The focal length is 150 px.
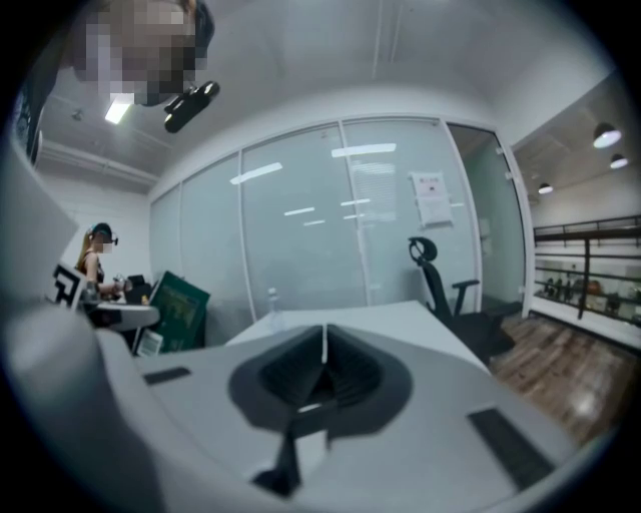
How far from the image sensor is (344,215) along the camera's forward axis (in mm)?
1212

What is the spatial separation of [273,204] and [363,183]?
2.672 ft

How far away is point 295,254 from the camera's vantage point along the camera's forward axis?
1.28 metres

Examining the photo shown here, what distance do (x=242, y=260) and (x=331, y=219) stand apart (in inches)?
36.87

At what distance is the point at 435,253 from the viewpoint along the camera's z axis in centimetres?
69.8

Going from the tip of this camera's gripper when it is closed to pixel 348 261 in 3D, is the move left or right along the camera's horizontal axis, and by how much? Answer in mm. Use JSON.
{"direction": "right", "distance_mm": 193}

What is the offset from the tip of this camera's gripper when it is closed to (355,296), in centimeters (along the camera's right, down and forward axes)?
(25.3, 30.2, 109.5)

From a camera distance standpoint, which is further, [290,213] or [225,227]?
[225,227]

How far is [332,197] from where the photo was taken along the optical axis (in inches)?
48.31

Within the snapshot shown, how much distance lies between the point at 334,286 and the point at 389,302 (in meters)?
0.48

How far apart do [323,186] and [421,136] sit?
1095mm

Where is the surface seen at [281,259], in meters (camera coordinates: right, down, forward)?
(-0.383, 0.053, 1.305)

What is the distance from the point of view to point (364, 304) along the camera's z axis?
46.84 inches

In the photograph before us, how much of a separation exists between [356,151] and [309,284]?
4.079 ft

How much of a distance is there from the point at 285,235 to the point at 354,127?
1227 mm

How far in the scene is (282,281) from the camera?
4.282 feet

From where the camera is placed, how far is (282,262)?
1304 millimetres

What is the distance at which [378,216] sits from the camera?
3.840 feet

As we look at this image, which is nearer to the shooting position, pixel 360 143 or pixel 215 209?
pixel 360 143

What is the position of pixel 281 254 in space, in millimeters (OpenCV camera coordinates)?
(-382, 18, 1304)

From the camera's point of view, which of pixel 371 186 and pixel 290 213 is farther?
pixel 290 213

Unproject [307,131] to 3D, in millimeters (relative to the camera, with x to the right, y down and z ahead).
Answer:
(-171, -1210, 1262)

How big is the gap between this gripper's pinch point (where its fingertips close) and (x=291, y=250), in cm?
121.7

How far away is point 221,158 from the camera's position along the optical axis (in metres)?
1.43

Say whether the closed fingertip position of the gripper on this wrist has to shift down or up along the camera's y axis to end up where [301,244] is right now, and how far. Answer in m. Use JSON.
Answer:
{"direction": "up", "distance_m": 0.122}
